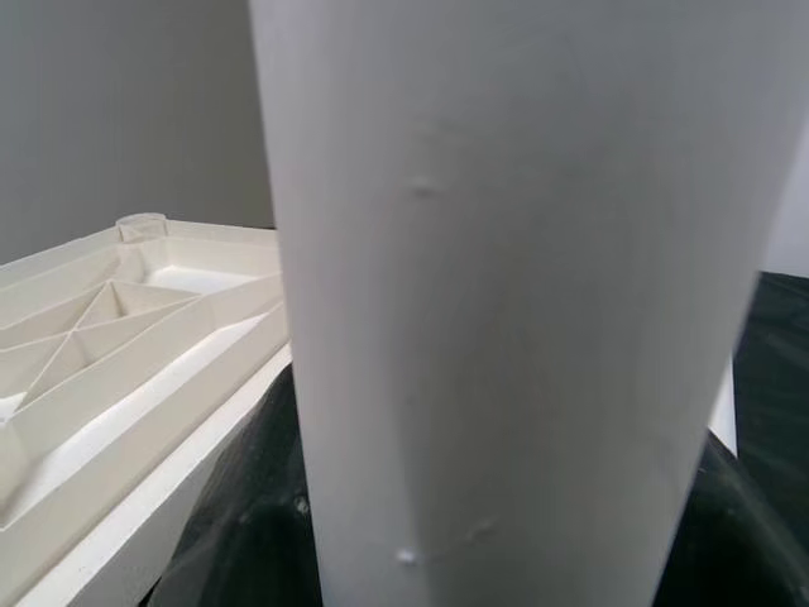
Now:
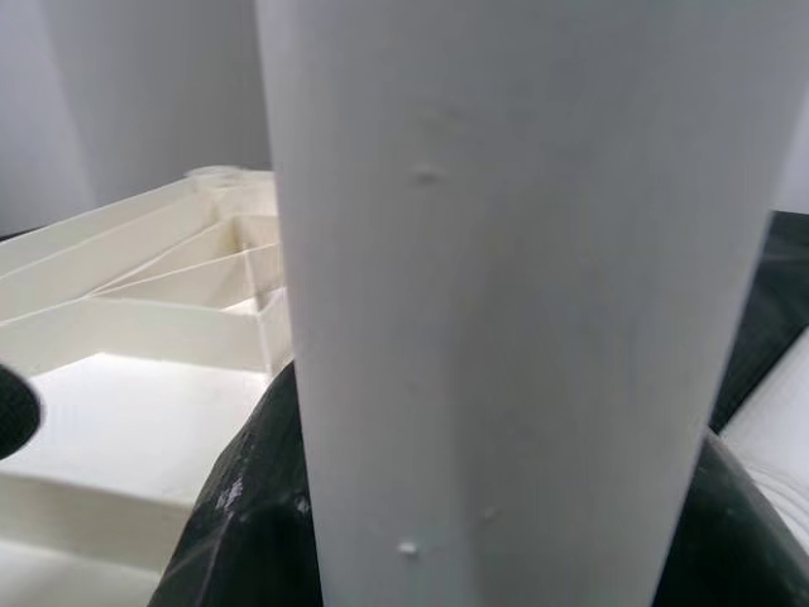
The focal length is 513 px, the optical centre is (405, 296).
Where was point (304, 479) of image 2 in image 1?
on the gripper
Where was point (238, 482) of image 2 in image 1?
on the gripper
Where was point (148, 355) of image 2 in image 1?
out of view
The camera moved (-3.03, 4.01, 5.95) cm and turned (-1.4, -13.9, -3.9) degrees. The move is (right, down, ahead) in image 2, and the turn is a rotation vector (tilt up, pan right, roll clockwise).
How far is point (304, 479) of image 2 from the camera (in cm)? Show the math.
Match in image 1: it moves with the camera, so can't triangulate
Depth by eye ≈ 6.0 cm
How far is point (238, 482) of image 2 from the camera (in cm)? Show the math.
Match in image 1: it moves with the camera, so can't triangulate
Depth by eye ≈ 6.1 cm
